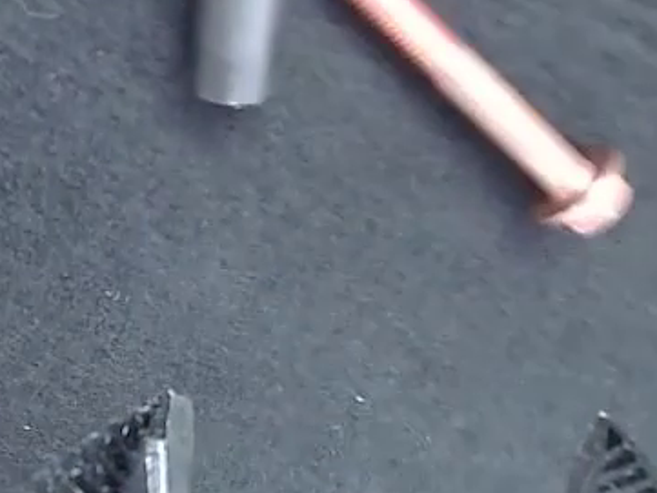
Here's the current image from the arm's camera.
(1) In terms of distance from the camera, does the lone bolt near (481, 88) exceed the point at (273, 350)? Reply YES or NO.
Solution: NO
(2) Judging by depth only, is the point at (603, 30) nearer to the viewer than the point at (483, 310)? Reply YES or NO.
Solution: YES
(3) Where along the depth axis is the point at (208, 353), counting from the camera?
Solution: about 21.1 centimetres
(4) Would you say the point at (279, 244) sits under 40 centimetres away from the camera? Reply YES or NO.
Solution: YES
(5) Depth estimate for the point at (605, 281), please.
Solution: about 21.0 centimetres
(6) Compute the norm of the vector from the point at (605, 281) to the lone bolt near (481, 88).
Solution: about 6.3 centimetres
(7) Tell me the distance from the viewpoint to the point at (126, 313).
Solution: about 20.4 centimetres
(8) Work out how far the point at (208, 353) is from the point at (603, 30).
Solution: about 11.6 centimetres
